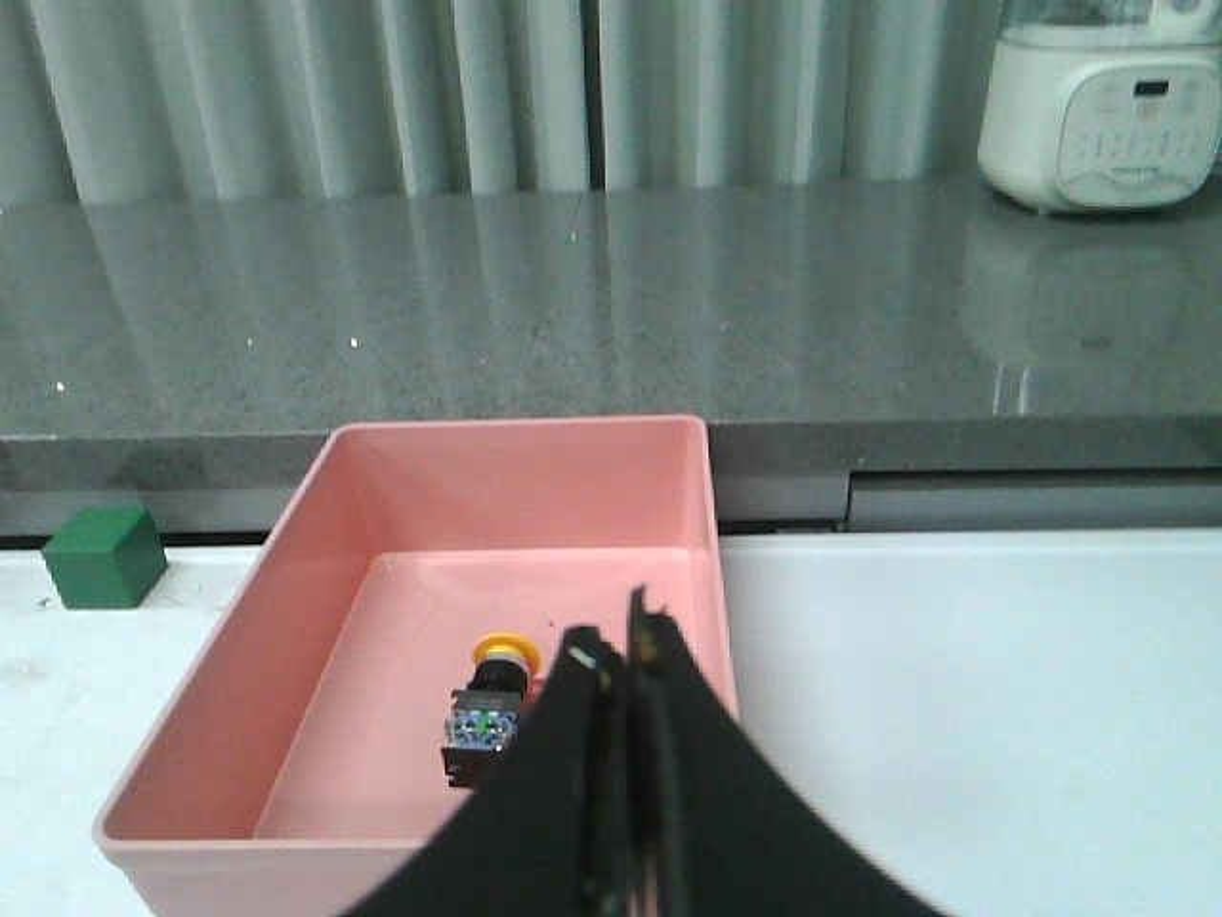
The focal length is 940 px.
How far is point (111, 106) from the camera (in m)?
1.17
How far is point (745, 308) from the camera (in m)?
0.79
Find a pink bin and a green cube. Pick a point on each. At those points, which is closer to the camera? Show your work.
Pink bin: at (287, 782), depth ≈ 48.0 cm
Green cube: at (104, 558), depth ≈ 59.6 cm
Compare the depths: 48.0 < 59.6
Closer to the camera: pink bin
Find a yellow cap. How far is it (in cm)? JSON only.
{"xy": [503, 640], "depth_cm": 51.4}
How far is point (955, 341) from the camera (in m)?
0.71
